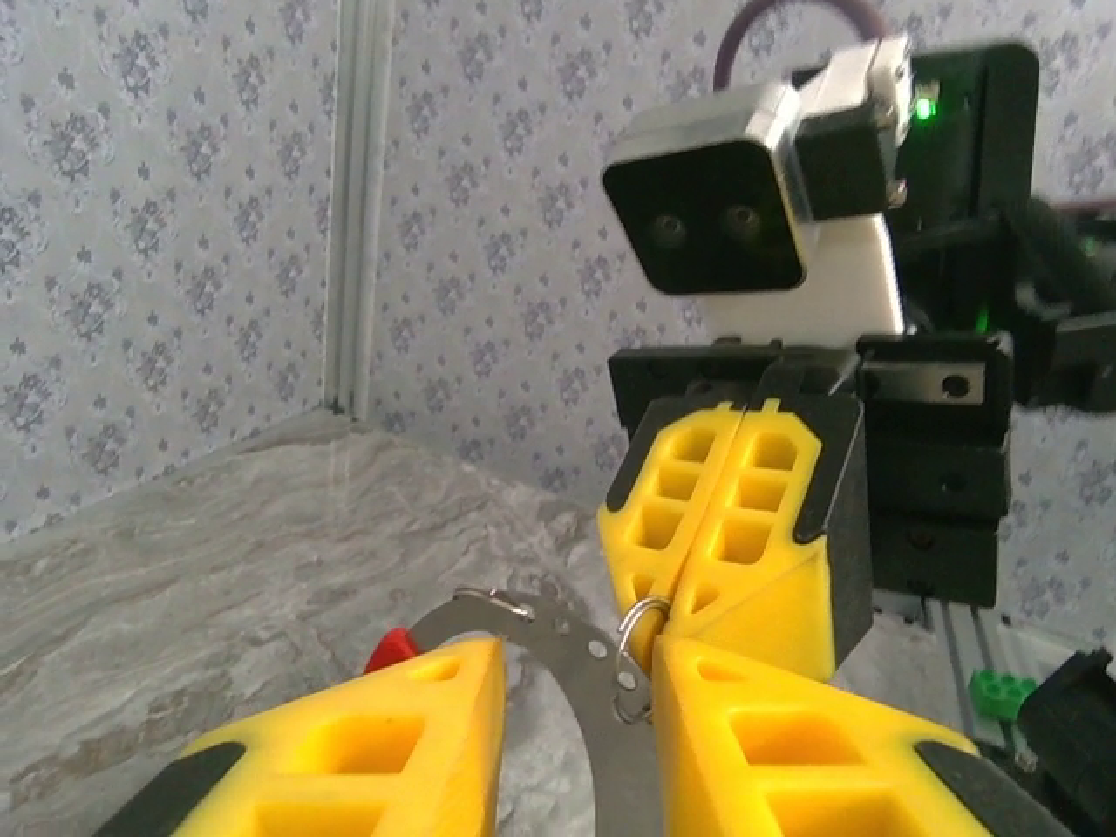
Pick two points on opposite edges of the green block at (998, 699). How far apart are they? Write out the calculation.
Physical size ≈ 3.8 cm
Edges: (994, 719), (1005, 673)
Apparent size = √((1005 − 994)² + (719 − 673)²) = 47 px
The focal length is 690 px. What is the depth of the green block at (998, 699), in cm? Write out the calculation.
Depth = focal length × physical size ÷ apparent size = 690 × 3.8 ÷ 47 = 55.8 cm
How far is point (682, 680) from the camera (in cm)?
7.6
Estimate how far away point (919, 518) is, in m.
0.173
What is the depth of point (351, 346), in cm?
87.4
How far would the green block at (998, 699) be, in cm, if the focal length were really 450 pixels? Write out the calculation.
Depth = focal length × physical size ÷ apparent size = 450 × 3.8 ÷ 47 = 36.4 cm
